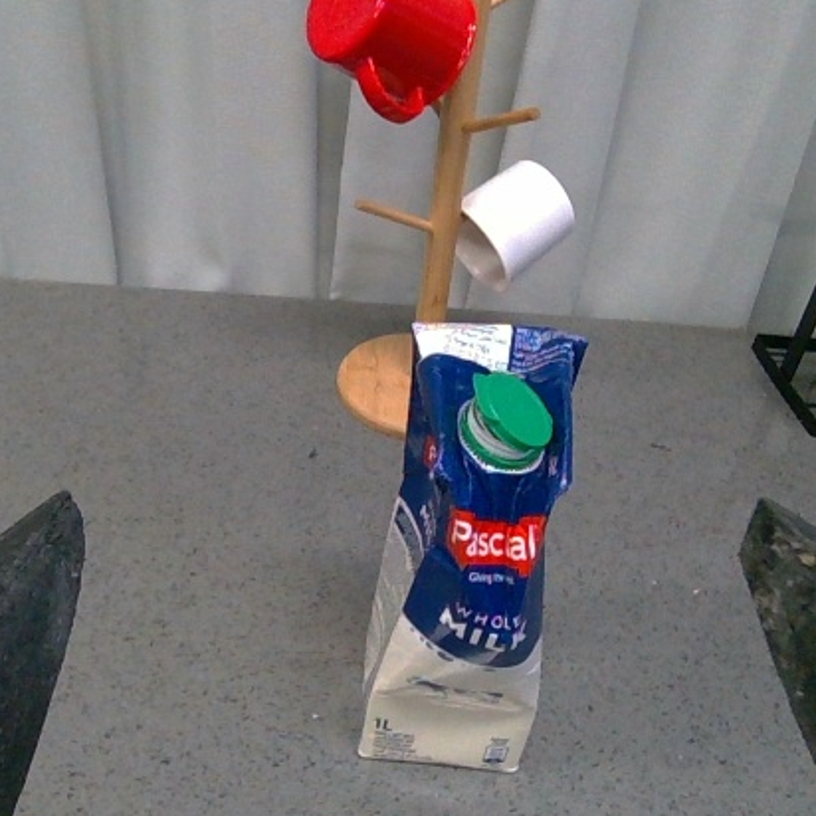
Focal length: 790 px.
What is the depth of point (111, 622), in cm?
42.0
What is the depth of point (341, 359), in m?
0.65
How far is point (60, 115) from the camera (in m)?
0.65
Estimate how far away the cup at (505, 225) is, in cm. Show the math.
True size ≈ 8.6 cm
Opposite edges: (462, 263), (558, 180)
Size in pixels = sqrt((558 - 462)^2 + (263 - 180)^2) = 127 px
Depth = focal length * true size / size in pixels = 790 * 8.6 / 127 = 53.5 cm
